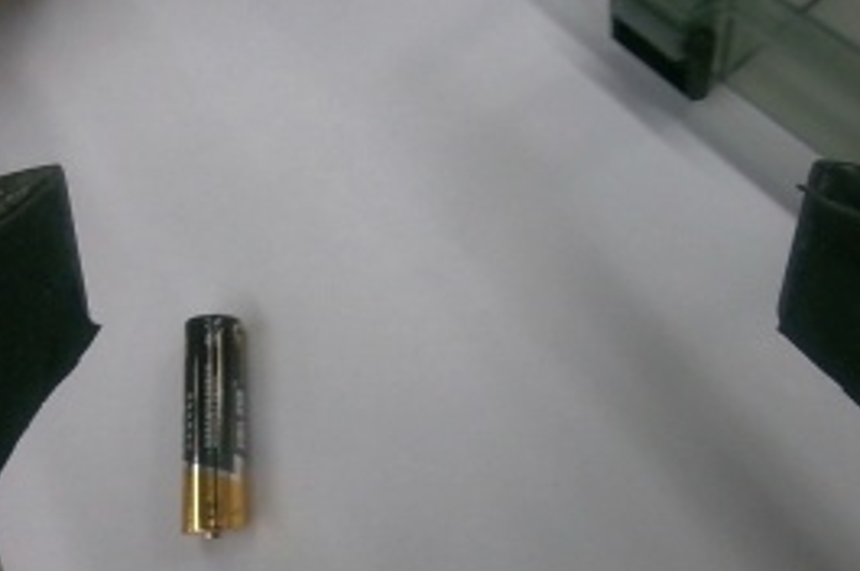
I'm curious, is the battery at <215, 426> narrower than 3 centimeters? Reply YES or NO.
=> YES
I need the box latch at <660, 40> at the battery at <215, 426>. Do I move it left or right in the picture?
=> left
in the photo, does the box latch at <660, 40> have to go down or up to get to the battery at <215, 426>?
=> down
